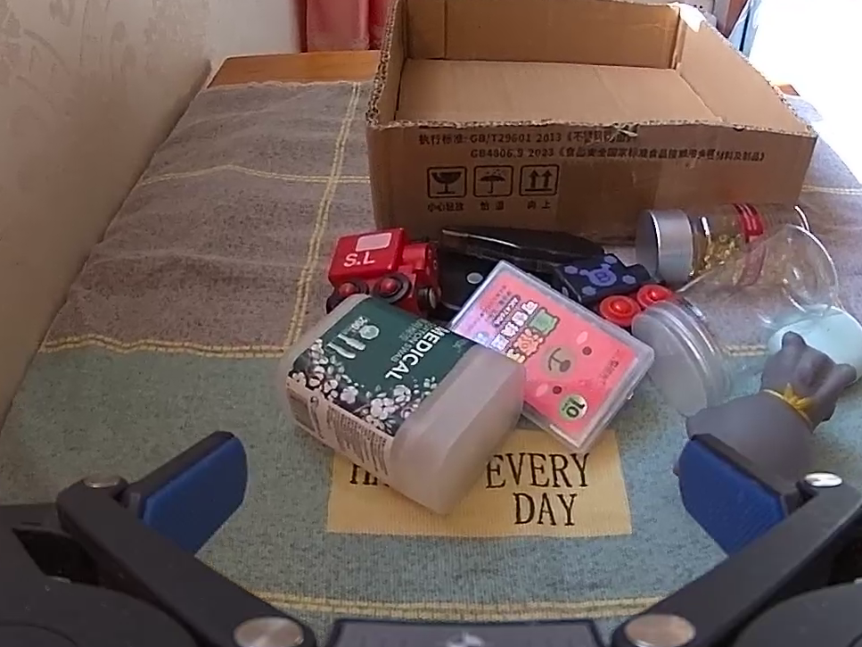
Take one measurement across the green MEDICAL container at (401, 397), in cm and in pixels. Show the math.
Physical size ≈ 6.4 cm
Opposite edges: (355, 463), (442, 325)
Size in the image = √((442 - 355)² + (463 - 325)²) = 163 px
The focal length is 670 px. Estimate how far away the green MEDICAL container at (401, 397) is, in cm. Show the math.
Depth = focal length · physical size / size in the image = 670 · 6.4 / 163 = 26.3 cm
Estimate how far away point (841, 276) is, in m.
0.365
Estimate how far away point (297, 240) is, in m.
0.376
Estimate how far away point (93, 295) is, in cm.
33.0
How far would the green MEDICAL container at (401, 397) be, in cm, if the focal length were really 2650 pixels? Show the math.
Depth = focal length · physical size / size in the image = 2650 · 6.4 / 163 = 104.0 cm
